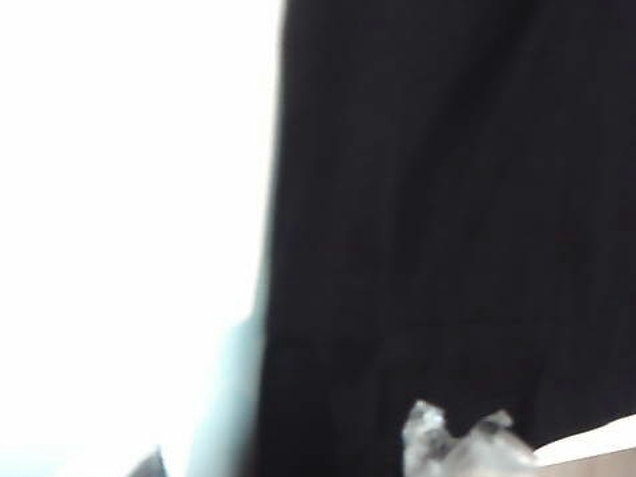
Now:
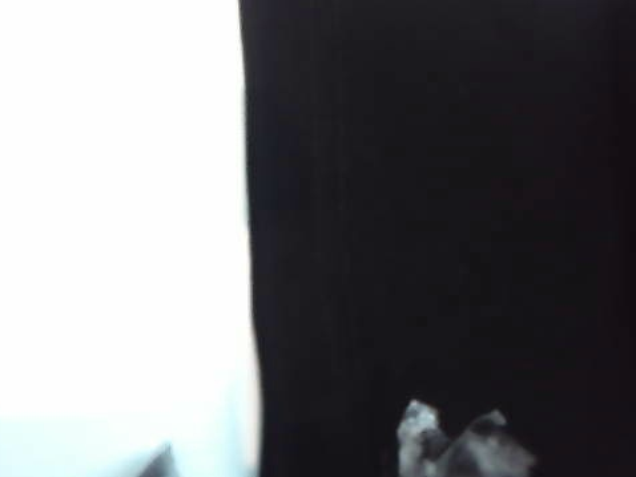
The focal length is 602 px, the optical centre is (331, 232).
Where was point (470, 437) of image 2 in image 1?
moved
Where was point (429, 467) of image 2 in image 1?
moved
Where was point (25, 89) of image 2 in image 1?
out of view
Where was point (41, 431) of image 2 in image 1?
out of view
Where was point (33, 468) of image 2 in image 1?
out of view
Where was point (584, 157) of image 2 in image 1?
out of view
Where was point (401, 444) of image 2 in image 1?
moved
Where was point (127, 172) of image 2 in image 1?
out of view
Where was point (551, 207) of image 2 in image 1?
out of view
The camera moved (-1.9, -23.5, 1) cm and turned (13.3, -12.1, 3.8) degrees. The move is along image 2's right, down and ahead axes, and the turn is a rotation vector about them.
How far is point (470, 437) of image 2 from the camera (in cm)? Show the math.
Same point in image 1: it moved, so can't triangulate
Depth by eye ≈ 14.6 cm
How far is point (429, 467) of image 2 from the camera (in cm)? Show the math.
Same point in image 1: it moved, so can't triangulate
Depth by eye ≈ 14.0 cm
